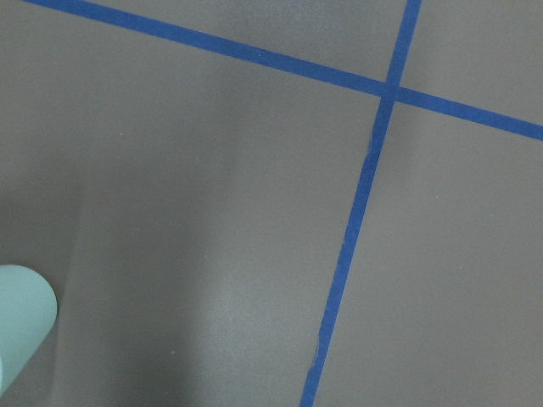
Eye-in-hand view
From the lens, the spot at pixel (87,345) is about 27.4 cm away.
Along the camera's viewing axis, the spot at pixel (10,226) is 26.0 cm out.
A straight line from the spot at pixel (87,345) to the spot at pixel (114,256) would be 6.7 cm long.
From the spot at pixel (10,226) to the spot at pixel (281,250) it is 18.3 cm.
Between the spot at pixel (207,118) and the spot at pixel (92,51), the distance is 8.4 cm.
